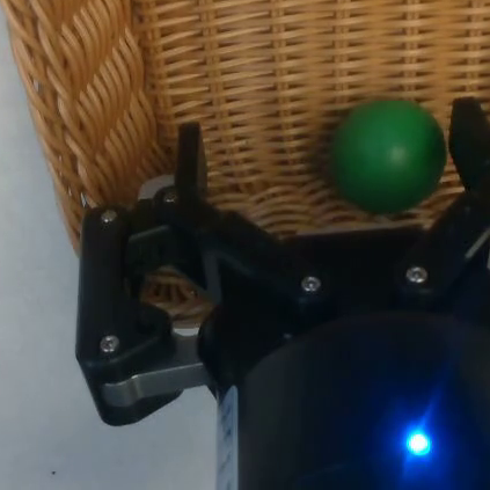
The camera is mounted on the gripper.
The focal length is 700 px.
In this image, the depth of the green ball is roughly 10 in.
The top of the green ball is 2 in above the work surface.
